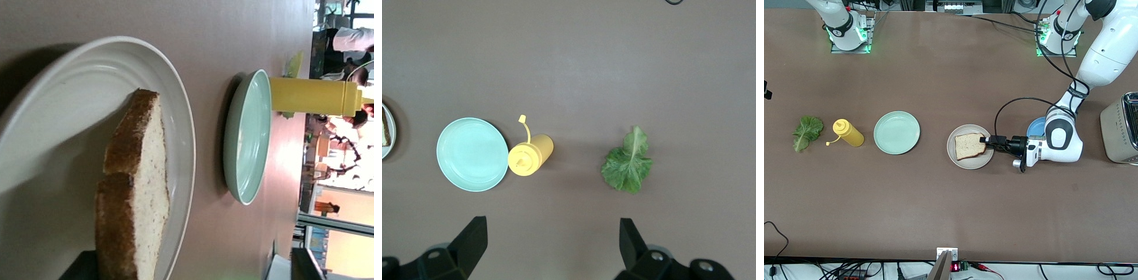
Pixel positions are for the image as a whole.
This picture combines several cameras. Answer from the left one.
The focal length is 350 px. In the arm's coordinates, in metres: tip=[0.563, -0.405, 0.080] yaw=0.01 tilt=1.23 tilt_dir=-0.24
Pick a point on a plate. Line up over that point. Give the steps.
Plate: at (46, 177)
Going straight down, the gripper lands at: (152, 247)
Offset right in the image ≈ -0.006 m
Offset up in the image ≈ 0.031 m
Image right, in the arm's axes = (cos(yaw), sin(yaw)) = (cos(0.01), sin(0.01)) = (1.000, 0.010)
Image up, in the arm's axes = (-sin(yaw), cos(yaw)) = (-0.010, 1.000)
Move = offset right * image right + offset up * image up = -0.006 * (1.000, 0.010) + 0.031 * (-0.010, 1.000) = (-0.006, 0.031) m
Goal = tip + move = (0.563, -0.405) + (-0.006, 0.031) = (0.557, -0.374) m
Distance to move = sqrt((-0.006)^2 + 0.031^2) = 0.032 m
Lined up before moving (within 0.02 m)? 0.032 >= 0.02, so no
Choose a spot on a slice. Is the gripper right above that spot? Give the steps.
Slice: at (131, 212)
Going straight down, the gripper lands at: (152, 247)
Offset right in the image ≈ -0.025 m
Offset up in the image ≈ 0.036 m
Image right, in the arm's axes = (cos(yaw), sin(yaw)) = (cos(0.01), sin(0.01)) = (1.000, 0.010)
Image up, in the arm's axes = (-sin(yaw), cos(yaw)) = (-0.010, 1.000)
Move = offset right * image right + offset up * image up = -0.025 * (1.000, 0.010) + 0.036 * (-0.010, 1.000) = (-0.025, 0.036) m
Goal = tip + move = (0.563, -0.405) + (-0.025, 0.036) = (0.538, -0.369) m
Distance to move = sqrt((-0.025)^2 + 0.036^2) = 0.044 m
Lined up (within 0.02 m)? 0.044 >= 0.02, so no
